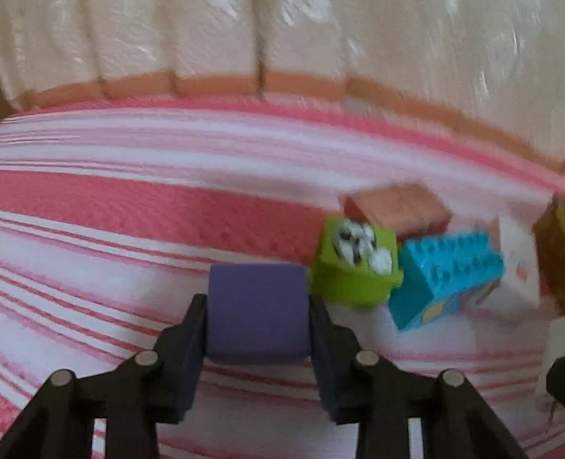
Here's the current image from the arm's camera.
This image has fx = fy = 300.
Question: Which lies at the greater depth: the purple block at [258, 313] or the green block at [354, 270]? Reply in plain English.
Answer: The green block, I'd say.

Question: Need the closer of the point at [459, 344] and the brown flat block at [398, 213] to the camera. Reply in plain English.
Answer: Looks like the point at [459, 344].

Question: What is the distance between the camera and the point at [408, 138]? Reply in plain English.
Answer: About 29.2 centimetres.

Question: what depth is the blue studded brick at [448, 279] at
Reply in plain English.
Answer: Its depth is about 12.2 centimetres.

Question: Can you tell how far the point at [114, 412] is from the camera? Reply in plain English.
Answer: About 5.2 centimetres from the camera.

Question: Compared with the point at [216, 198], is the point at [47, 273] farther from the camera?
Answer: nope

